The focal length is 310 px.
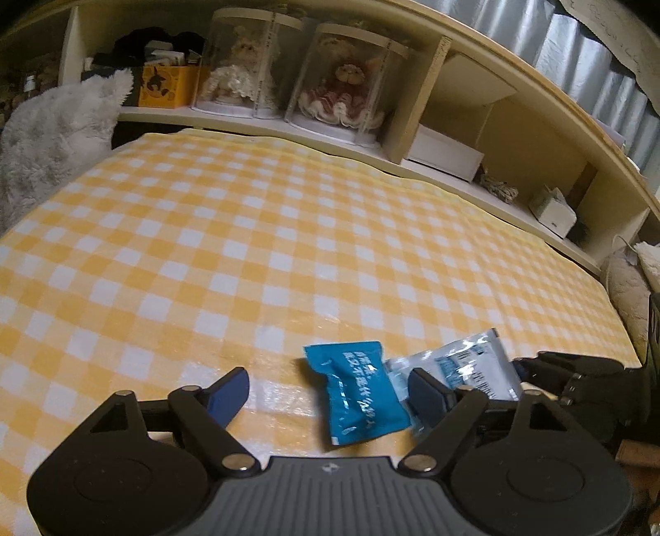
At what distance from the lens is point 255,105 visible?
0.474m

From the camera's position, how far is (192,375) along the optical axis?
0.162 meters

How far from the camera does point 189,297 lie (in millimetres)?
196

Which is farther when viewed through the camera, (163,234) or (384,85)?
(384,85)

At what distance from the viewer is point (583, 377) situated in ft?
0.487

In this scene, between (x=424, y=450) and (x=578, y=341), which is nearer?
(x=424, y=450)

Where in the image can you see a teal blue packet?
[359,396]

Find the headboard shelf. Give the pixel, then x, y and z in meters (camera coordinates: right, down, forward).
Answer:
(264, 123), at (-0.116, -0.314, 0.471)

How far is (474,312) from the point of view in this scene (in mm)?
301

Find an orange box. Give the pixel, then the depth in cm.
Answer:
(164, 86), 41.5 cm

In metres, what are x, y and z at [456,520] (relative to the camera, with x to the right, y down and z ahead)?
(0.023, 0.040, 0.041)

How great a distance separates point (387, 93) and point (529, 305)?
0.428 meters

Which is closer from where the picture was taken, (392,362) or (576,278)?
(392,362)

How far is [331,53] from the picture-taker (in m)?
0.449

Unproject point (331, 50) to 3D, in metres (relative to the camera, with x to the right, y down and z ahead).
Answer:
(0.004, -0.479, 0.442)

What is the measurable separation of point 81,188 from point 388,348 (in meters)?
0.339

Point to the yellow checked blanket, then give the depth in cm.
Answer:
(247, 247), 25.1 cm

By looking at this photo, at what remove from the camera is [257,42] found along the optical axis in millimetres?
397

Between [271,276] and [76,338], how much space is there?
153 mm

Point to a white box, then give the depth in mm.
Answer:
(446, 158), 545 mm

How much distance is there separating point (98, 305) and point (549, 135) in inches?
39.17

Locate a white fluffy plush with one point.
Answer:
(54, 136)

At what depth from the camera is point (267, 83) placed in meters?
0.459
